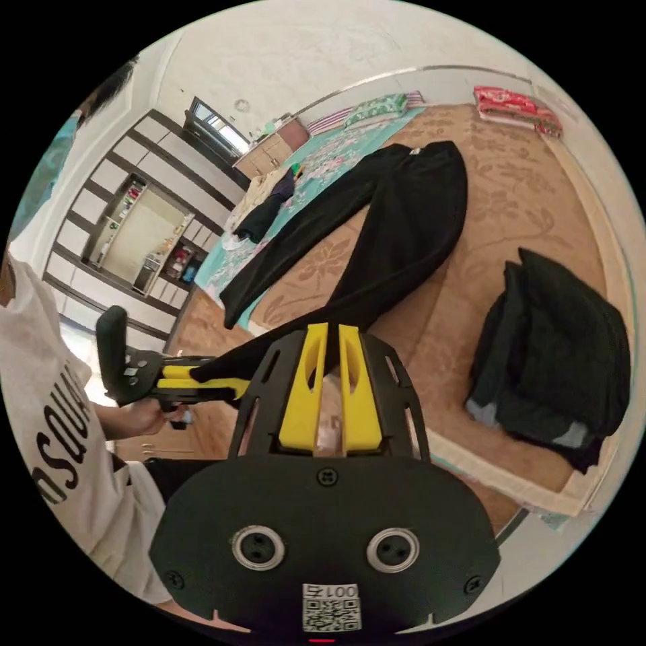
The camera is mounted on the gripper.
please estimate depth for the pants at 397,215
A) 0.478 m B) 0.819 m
A)

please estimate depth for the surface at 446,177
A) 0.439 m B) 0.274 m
A)

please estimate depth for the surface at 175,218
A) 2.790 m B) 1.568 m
A)

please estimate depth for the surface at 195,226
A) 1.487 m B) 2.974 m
B)

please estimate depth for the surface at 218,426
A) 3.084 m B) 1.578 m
B)

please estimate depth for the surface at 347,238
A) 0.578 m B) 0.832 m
A)

